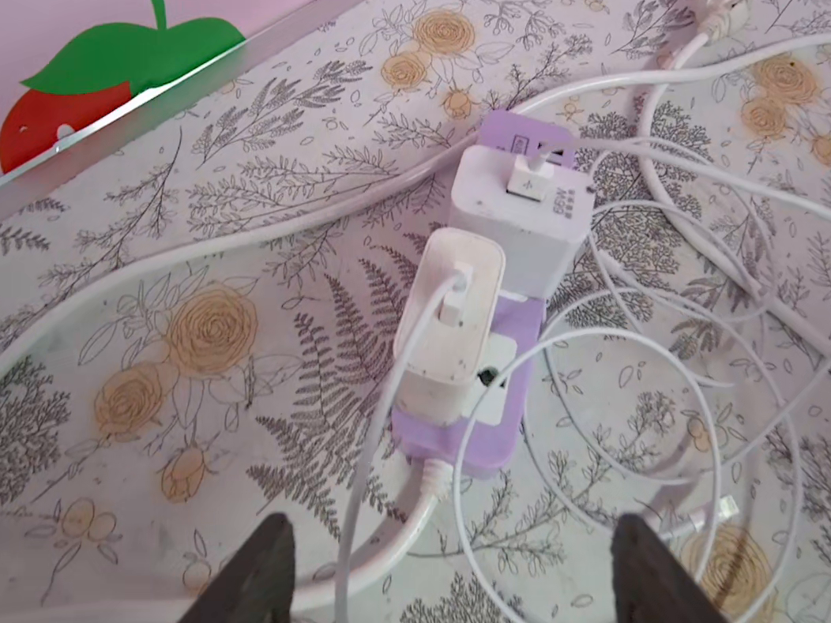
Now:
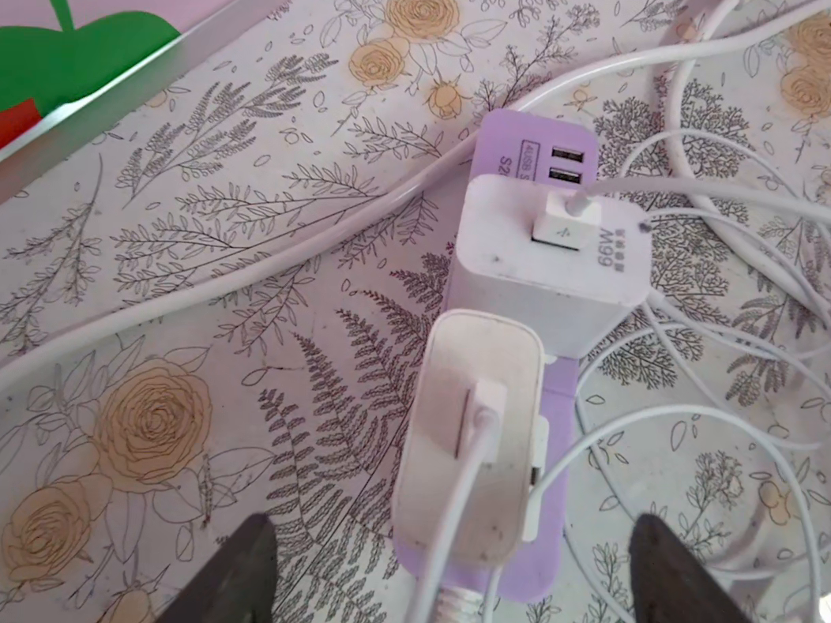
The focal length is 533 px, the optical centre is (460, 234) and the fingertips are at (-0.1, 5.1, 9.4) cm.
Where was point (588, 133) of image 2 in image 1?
[571, 135]
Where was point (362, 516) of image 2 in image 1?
[369, 412]
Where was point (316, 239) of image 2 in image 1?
[346, 203]
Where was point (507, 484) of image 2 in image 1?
[470, 335]
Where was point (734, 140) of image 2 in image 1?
[696, 152]
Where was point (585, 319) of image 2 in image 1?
[543, 255]
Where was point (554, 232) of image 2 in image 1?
[521, 184]
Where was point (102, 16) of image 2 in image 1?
[188, 20]
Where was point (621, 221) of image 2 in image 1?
[573, 184]
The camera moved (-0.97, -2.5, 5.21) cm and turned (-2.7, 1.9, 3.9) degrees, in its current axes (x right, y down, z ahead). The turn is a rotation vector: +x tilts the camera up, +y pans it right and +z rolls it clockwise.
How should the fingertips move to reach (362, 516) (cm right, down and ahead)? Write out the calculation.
In image 1: (369, 412)
Lens distortion: small
Without the rotation = (369, 412) rotated by (2.7, -1.9, -3.9) degrees = (364, 392)
Disparity in y = 392 - 516 = -124 px
Pixels from centre = 392 - 234 = 158 px
Depth = (focal length * move down - pixels from centre * move ahead) / disparity = (533 * (-2.5) - 158 * 5.21) / (-124) = (-1332.5 - 823.18) / (-124) = -2155.68 / (-124) = 17.4 cm
Right of the camera: about -3.1 cm
Down from the camera: about 8.5 cm
From the fingertips = (right, down, depth) - fingertips = (-3.1, 8.5, 17.4) - (-0.1, 5.1, 9.4) = (-3.0, 3.4, 8.0) cm
Between the fingers? no
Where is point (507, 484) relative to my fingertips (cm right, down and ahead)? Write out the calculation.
In image 1: (470, 335)
Lens distortion: small
Without the rotation = (470, 335) rotated by (2.7, -1.9, -3.9) degrees = (458, 309)
Disparity in y = 309 - 484 = -175 px
Pixels from centre = 309 - 234 = 75 px
Depth = (focal length * move down - pixels from centre * move ahead) / disparity = (533 * (-2.5) - 75 * 5.21) / (-175) = (-1332.5 - 390.75) / (-175) = -1723.25 / (-175) = 9.8 cm
Right of the camera: about 0.9 cm
Down from the camera: about 4.3 cm
From the fingertips = (right, down, depth) - fingertips = (0.9, 4.3, 9.8) - (-0.1, 5.1, 9.4) = (1.0, -0.8, 0.4) cm
Between the fingers? maybe
